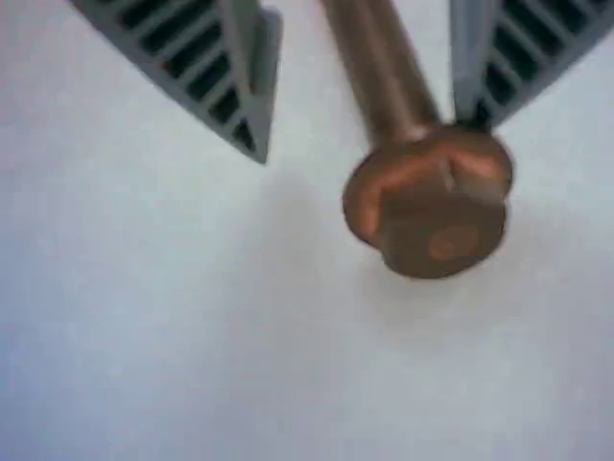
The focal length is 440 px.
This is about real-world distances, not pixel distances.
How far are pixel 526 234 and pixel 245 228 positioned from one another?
0.280 ft

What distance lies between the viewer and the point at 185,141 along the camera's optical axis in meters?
0.121

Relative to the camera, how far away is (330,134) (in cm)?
11.7

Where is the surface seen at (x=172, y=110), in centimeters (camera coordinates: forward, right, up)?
(11.6, -3.3, 3.0)

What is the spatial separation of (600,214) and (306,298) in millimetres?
93

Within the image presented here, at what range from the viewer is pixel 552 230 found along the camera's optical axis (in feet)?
0.427

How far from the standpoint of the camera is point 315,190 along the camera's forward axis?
0.127m

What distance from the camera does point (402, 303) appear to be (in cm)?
15.1

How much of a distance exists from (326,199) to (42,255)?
0.100m

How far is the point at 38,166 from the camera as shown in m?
0.129

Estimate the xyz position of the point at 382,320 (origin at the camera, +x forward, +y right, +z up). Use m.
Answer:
(0.157, 0.031, -0.034)

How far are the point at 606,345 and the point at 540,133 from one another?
9.3 cm

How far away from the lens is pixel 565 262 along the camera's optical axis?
137 mm

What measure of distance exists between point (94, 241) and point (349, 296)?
8.8 centimetres

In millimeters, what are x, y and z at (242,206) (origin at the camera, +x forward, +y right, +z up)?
(133, -17, 5)

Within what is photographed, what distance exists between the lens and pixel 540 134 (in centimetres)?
11.3

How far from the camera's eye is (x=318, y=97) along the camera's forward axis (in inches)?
4.39
